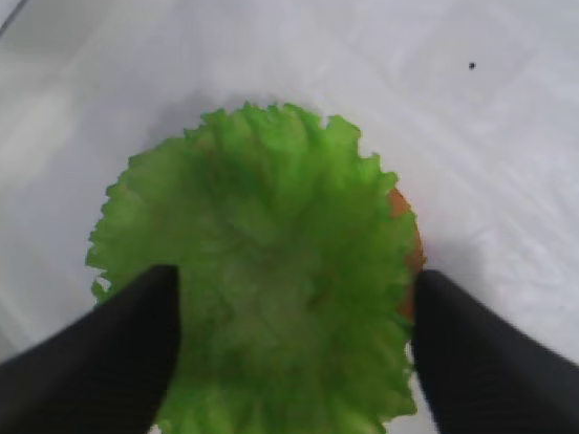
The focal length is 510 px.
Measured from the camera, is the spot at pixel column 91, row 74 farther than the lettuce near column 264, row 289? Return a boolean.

true

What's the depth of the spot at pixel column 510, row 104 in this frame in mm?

156 millimeters

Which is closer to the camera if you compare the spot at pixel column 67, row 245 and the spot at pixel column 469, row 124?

the spot at pixel column 469, row 124

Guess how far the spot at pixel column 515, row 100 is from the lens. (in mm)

156 millimeters

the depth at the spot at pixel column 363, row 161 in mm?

150 millimeters

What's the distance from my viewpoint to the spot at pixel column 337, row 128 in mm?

152 millimeters

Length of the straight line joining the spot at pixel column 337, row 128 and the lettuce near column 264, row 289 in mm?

52 millimeters

